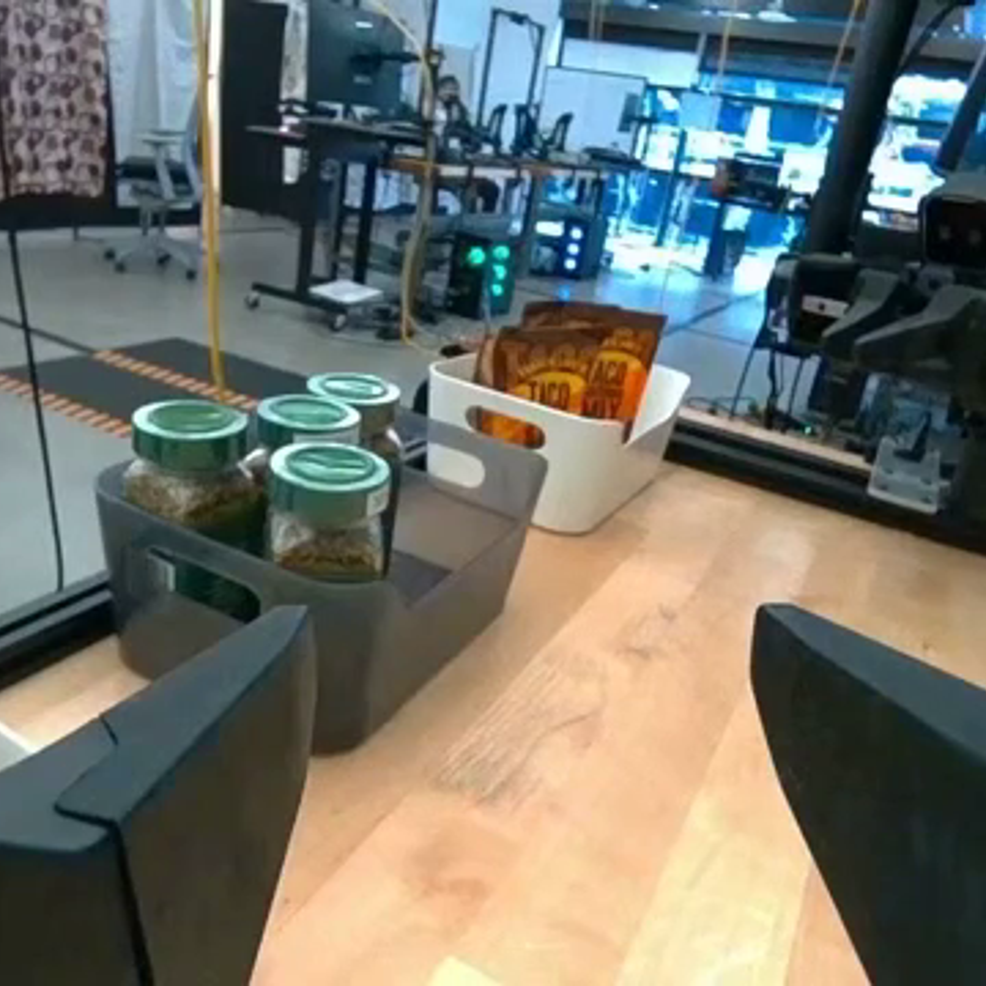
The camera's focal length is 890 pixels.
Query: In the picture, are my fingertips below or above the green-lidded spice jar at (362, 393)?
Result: The fingertips appear below the green-lidded spice jar at (362, 393) in the picture.
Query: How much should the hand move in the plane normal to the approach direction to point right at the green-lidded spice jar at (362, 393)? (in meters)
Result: It's 0.050 m to the left and 0.038 m down.
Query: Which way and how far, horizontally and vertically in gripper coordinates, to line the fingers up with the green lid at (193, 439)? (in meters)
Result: To center the green lid at (193, 439) on the tool axis, the gripper moves 0.105 m to the left and 0.036 m down.
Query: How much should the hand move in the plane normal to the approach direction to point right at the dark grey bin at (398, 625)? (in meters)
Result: To center the dark grey bin at (398, 625) on the tool axis, the gripper moves 0.029 m to the left and 0.108 m down.
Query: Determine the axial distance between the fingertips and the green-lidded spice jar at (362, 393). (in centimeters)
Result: Looks like 30.9 cm.
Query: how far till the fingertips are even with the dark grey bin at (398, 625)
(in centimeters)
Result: Approx. 21.2 cm.
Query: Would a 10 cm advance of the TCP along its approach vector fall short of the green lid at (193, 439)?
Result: yes
